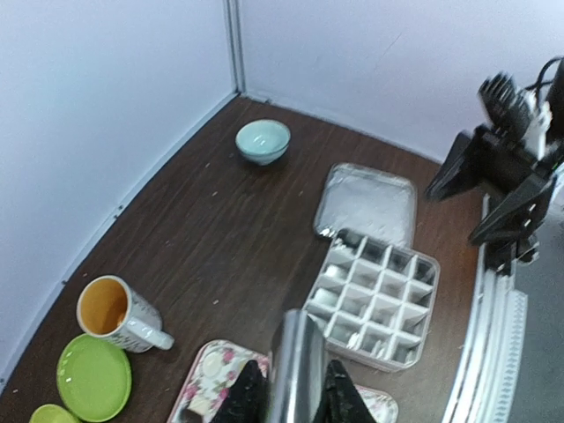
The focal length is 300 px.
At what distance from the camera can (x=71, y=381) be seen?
355mm

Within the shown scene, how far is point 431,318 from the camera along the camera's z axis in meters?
0.45

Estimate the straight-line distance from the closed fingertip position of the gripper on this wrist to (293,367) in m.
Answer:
0.02

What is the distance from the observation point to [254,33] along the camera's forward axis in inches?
26.68

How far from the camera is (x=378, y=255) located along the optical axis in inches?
18.48

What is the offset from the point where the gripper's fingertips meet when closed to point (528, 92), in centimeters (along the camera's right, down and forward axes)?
(17.5, -14.7, 6.3)

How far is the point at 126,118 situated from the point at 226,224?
301 mm

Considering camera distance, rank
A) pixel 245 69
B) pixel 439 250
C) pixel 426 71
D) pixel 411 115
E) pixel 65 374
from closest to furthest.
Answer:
1. pixel 65 374
2. pixel 439 250
3. pixel 426 71
4. pixel 411 115
5. pixel 245 69

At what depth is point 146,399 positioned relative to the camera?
1.194ft

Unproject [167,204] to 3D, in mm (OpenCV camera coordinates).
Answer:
(-248, -33, 570)

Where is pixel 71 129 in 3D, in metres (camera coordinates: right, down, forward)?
(-0.379, -0.157, 0.405)

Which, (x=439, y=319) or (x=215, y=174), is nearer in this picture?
(x=439, y=319)

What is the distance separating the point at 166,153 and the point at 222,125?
0.16 metres

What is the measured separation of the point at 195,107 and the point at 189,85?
68 millimetres

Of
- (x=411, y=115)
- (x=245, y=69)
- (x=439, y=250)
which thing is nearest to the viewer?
(x=439, y=250)

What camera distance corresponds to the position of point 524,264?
0.49 meters

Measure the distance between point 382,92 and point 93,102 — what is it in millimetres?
632

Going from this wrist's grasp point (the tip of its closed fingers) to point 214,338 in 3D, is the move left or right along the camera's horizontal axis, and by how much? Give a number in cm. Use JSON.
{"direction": "left", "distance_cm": 11.7}

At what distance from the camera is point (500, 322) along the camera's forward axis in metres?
0.43

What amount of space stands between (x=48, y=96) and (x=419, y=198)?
2.367ft

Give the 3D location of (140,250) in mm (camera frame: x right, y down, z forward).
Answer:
(-280, 57, 509)

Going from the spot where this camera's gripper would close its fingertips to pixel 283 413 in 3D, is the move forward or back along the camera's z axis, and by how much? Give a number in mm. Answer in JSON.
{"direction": "back", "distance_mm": 28}

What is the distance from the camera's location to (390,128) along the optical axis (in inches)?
28.54

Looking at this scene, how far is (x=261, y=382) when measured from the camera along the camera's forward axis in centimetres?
8.4

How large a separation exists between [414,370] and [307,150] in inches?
19.56

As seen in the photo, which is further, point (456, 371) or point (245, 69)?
point (245, 69)

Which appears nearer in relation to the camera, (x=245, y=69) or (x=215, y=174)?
(x=215, y=174)
